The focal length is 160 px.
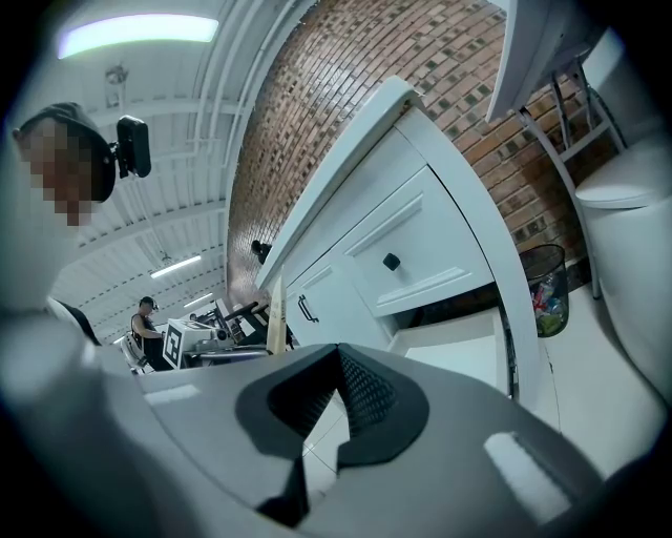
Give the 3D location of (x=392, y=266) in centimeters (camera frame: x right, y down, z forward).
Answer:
(10.7, -0.2, 30.1)

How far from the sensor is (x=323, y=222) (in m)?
0.400

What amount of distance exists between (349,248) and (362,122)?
25.7 cm

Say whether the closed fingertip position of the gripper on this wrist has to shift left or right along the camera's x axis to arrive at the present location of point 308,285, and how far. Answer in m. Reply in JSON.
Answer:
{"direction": "left", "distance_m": 0.098}

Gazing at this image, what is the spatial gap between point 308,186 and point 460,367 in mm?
505

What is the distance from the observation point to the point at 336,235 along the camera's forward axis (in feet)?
1.275

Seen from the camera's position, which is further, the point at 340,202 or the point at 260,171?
the point at 260,171

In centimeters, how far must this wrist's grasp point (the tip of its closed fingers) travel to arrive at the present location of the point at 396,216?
24.7

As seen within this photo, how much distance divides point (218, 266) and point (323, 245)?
459.7 cm

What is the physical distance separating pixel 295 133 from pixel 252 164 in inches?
31.90

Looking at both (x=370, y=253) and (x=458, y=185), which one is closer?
(x=458, y=185)

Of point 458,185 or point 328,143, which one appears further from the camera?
point 328,143

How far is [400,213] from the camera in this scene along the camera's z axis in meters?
0.263

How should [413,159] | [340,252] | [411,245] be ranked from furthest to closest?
1. [340,252]
2. [411,245]
3. [413,159]

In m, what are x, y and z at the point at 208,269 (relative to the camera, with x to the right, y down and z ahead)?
(-3.435, 0.056, 3.542)

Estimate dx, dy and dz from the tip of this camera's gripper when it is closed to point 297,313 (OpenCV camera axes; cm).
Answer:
(-18.0, 16.5, 61.1)

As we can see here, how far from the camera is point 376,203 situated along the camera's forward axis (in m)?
0.289

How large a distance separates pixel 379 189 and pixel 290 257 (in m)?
0.407

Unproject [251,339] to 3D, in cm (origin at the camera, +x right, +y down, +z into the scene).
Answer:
(-59.7, 50.4, 96.7)

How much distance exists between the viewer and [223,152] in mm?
1635

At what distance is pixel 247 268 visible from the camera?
267.5 cm

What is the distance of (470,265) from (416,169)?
0.181m

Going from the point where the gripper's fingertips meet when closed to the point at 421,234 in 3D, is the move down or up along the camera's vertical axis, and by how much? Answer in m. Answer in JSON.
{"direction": "up", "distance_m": 0.110}

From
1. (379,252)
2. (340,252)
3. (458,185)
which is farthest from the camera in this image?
(340,252)

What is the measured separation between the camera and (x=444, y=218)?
0.720ft

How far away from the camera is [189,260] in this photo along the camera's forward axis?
3002 millimetres

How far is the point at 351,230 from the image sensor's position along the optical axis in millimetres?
352
